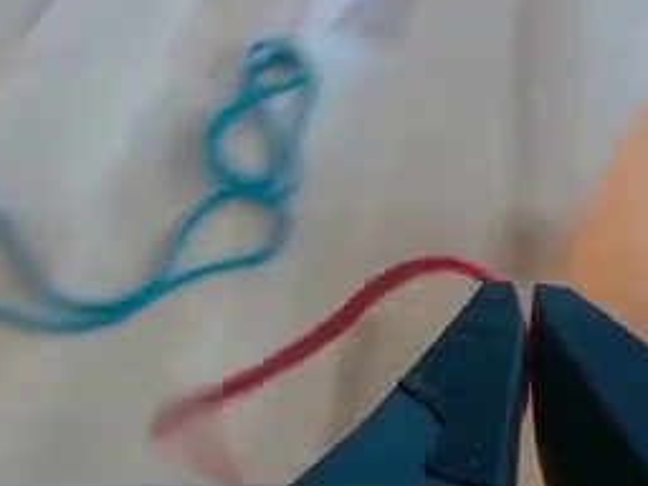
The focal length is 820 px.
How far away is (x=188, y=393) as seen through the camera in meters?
0.248

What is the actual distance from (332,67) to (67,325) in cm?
14.7

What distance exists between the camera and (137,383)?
0.807ft

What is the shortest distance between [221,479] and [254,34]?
0.175 metres

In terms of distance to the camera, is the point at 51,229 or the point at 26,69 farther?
the point at 26,69

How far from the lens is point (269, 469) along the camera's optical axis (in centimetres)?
24.2

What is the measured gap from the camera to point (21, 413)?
234mm

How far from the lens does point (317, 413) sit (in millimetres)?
254

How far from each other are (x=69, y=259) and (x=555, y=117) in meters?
0.210

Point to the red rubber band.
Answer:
(472,272)

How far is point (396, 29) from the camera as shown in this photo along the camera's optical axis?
0.358 meters

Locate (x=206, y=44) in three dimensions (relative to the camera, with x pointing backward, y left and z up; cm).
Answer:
(-32.1, 4.3, 7.6)

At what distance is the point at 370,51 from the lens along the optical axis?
0.346 m

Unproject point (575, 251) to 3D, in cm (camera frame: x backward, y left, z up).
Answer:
(-31.5, -9.9, -0.4)

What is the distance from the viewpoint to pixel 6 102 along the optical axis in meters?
0.284

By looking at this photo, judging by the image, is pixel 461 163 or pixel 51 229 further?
pixel 461 163

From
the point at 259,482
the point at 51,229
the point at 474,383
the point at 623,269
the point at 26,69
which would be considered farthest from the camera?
the point at 623,269
